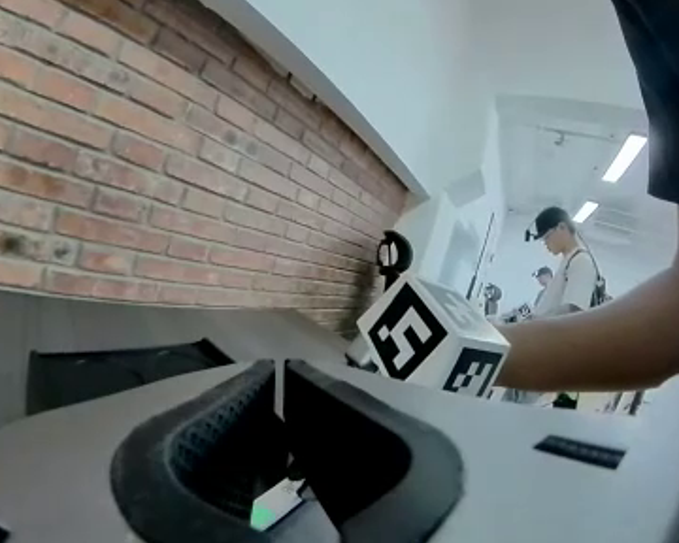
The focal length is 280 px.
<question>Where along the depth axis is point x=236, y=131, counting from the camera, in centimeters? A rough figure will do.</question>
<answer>Approximately 60 cm.</answer>
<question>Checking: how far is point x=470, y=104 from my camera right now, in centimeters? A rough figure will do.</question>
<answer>Approximately 140 cm.</answer>
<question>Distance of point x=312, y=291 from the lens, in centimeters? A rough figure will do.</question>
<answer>Approximately 110 cm.</answer>
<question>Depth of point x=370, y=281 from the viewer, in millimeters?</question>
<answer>Approximately 1503 mm.</answer>
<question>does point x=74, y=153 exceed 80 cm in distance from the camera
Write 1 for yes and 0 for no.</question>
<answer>0</answer>
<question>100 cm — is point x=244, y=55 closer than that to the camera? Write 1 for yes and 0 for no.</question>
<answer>1</answer>
